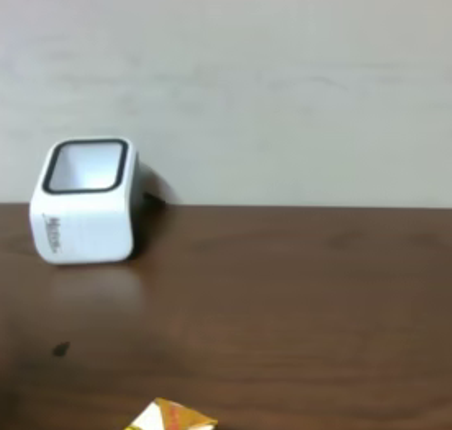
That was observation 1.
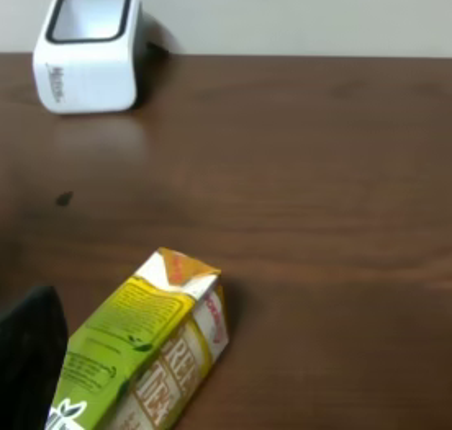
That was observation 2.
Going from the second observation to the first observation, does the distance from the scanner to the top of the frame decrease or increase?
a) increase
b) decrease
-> a
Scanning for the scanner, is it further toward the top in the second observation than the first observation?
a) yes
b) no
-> a
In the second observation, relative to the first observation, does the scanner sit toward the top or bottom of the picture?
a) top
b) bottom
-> a
